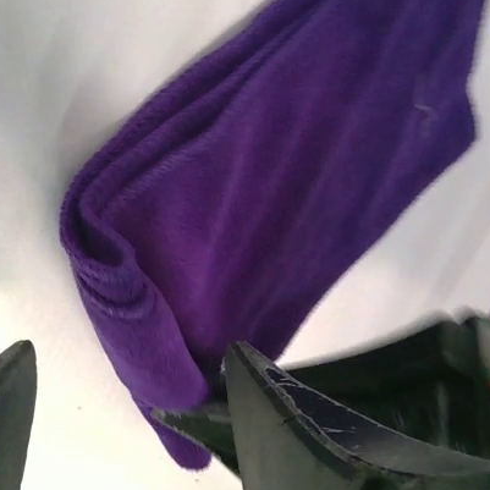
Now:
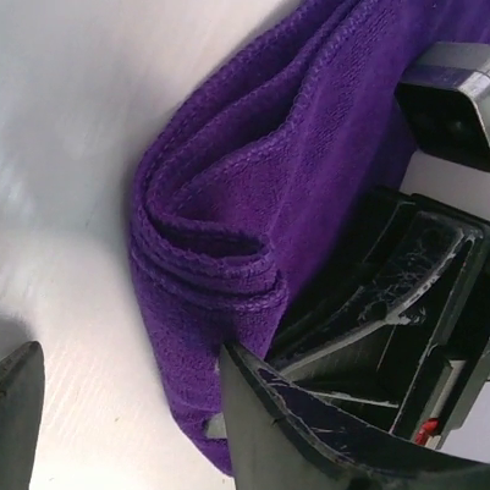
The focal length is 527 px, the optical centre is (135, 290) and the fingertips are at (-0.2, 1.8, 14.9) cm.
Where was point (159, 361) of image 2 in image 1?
[109, 359]
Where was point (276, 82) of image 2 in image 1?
[214, 95]
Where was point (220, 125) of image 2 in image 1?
[163, 133]
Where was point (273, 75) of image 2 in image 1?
[211, 88]
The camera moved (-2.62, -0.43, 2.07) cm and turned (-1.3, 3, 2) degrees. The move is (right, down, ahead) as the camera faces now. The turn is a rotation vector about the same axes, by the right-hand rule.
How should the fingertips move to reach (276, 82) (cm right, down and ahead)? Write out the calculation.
In image 1: (214, 95)
Lens distortion: small
With the camera's turn undone = (214, 95) rotated by (1.3, -3, -2) degrees = (179, 80)
Disparity in x = 179 - 276 = -97 px
Pixels from centre = 179 - 135 = 44 px
Depth = (focal length * move right - pixels from centre * move ahead) / disparity = (527 * (-2.62) - 44 * 2.07) / (-97) = (-1380.74 - 91.08) / (-97) = -1471.82 / (-97) = 15.2 cm
Right of the camera = (x - centre x) * depth / focal length = (276 - 135) * 15.2 / 527 = 4.1 cm
Down from the camera = (y - centre y) * depth / focal length = (82 - 290) * 15.2 / 527 = -6.0 cm
From the fingertips = (right, down, depth) - fingertips = (4.1, -6.0, 15.2) - (-0.2, 1.8, 14.9) = (4.3, -7.8, 0.3) cm
Between the fingers? no
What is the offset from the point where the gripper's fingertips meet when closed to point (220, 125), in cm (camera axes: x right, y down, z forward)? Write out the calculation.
In image 1: (163, 133)
Lens distortion: small
With the camera's turn undone = (163, 133) rotated by (1.3, -3, -2) degrees = (130, 120)
Disparity in x = 130 - 220 = -90 px
Pixels from centre = 130 - 135 = -5 px
Depth = (focal length * move right - pixels from centre * move ahead) / disparity = (527 * (-2.62) - (-5) * 2.07) / (-90) = (-1380.74 - (-10.35)) / (-90) = -1370.39 / (-90) = 15.2 cm
Right of the camera = (x - centre x) * depth / focal length = (220 - 135) * 15.2 / 527 = 2.5 cm
Down from the camera = (y - centre y) * depth / focal length = (125 - 290) * 15.2 / 527 = -4.8 cm
From the fingertips = (right, down, depth) - fingertips = (2.5, -4.8, 15.2) - (-0.2, 1.8, 14.9) = (2.7, -6.6, 0.3) cm
Between the fingers? no
